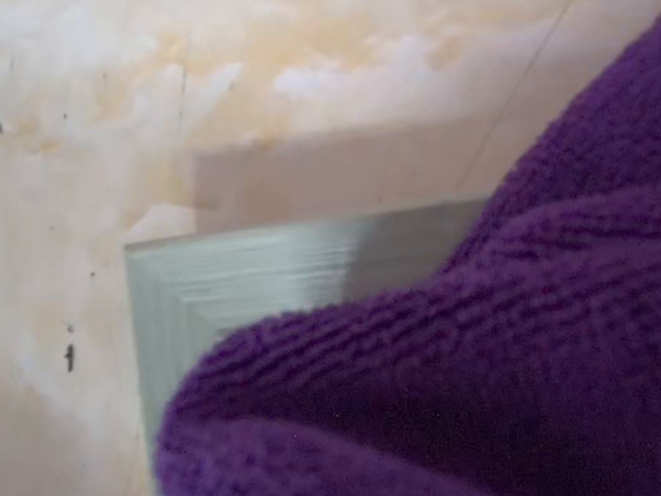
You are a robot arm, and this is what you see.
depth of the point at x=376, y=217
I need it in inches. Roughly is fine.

around 4 in

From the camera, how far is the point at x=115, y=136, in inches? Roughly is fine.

around 6 in

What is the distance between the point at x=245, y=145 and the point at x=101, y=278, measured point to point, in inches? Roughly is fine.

around 2 in

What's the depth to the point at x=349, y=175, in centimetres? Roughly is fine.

around 11 cm

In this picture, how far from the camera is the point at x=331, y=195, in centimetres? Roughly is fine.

around 12 cm

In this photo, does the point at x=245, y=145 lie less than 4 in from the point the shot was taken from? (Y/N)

N

